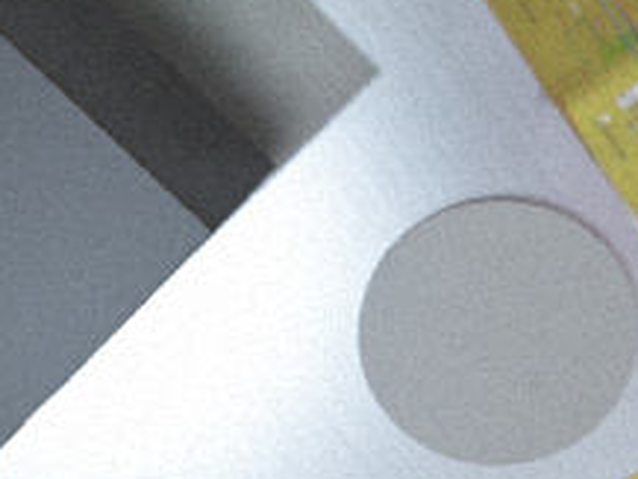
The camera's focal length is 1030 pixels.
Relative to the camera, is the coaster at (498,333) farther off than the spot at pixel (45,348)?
Yes
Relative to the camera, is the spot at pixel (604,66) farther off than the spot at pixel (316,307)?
Yes
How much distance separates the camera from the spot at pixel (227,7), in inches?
Its depth is about 12.2 inches.
